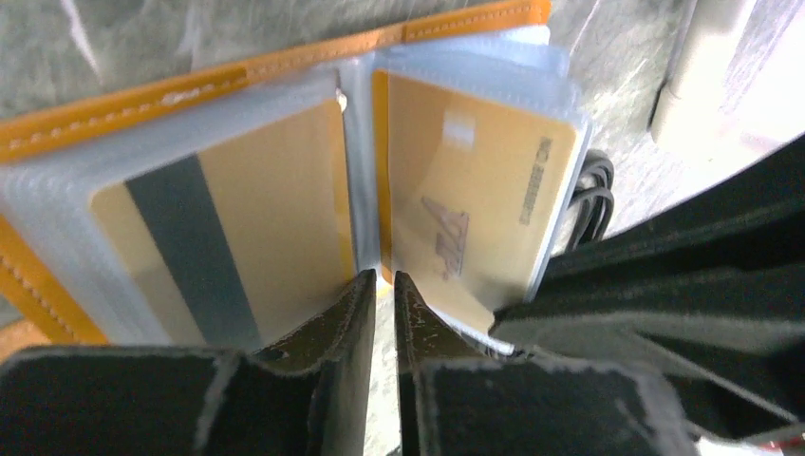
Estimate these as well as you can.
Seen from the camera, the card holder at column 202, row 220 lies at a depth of 0.082 m.
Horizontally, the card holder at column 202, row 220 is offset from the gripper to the left.
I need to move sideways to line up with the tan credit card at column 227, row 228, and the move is 0.031 m to the left.
